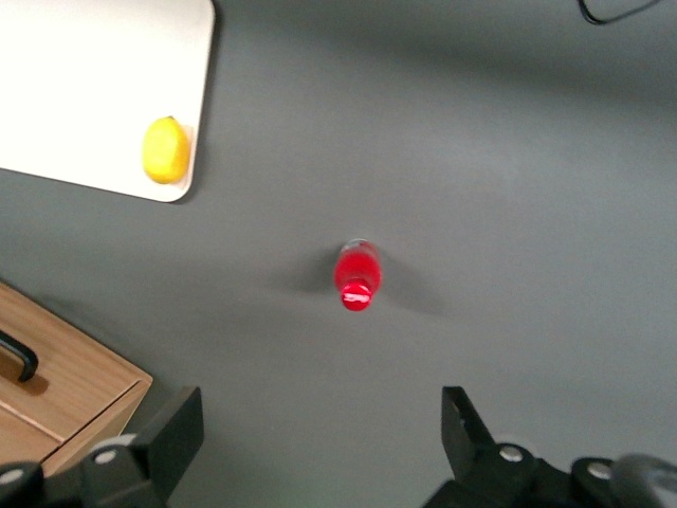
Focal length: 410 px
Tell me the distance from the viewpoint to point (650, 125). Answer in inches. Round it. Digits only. 20
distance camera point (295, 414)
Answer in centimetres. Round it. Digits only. 60
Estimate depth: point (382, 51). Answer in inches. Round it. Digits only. 20
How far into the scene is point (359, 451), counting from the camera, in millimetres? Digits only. 607
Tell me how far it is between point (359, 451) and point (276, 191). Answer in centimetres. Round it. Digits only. 40
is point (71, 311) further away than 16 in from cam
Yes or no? yes
